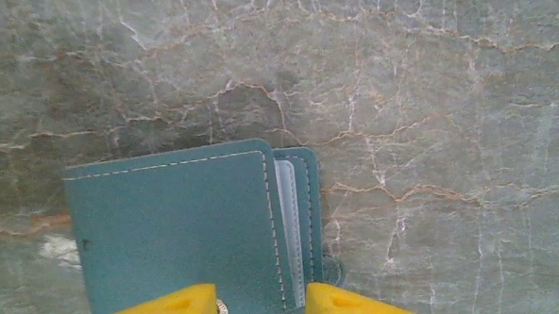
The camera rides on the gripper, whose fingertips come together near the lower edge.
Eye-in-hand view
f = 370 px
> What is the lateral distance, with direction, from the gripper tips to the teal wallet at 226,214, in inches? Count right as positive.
-0.4
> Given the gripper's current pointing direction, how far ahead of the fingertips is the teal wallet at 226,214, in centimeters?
2.5
